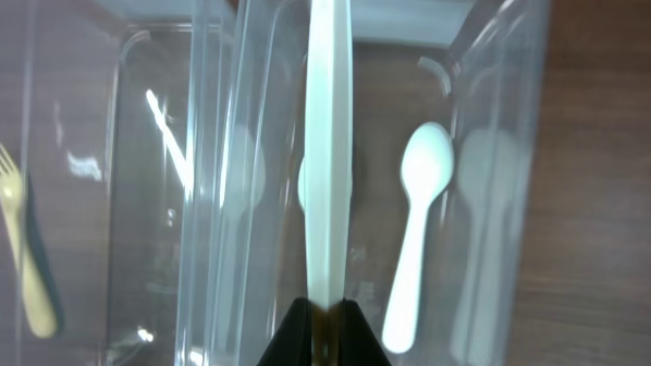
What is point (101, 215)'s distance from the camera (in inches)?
10.93

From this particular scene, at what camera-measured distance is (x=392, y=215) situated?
0.25 meters

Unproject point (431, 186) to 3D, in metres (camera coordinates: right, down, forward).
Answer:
(0.071, 0.003, 0.235)

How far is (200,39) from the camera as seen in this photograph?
26.3 centimetres

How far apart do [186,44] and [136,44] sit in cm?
4.2

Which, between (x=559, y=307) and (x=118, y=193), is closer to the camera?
(x=559, y=307)

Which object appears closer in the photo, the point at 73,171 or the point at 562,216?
the point at 562,216

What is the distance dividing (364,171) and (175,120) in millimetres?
148

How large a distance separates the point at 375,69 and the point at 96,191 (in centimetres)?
23.5

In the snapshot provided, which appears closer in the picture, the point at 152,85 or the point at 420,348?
the point at 420,348

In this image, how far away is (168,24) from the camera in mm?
267

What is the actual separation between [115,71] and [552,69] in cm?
31.9

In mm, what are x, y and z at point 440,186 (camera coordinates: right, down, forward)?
(77, 3, 237)

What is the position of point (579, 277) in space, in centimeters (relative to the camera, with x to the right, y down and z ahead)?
(17.2, 6.4, 23.6)

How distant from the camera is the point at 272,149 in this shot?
259 mm

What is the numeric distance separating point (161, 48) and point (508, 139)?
26.2 centimetres

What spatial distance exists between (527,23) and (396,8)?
88 millimetres

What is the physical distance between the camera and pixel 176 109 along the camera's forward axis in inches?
10.53

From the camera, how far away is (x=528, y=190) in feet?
0.78

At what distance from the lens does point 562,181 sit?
23.6 centimetres

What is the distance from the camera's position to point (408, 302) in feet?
0.80
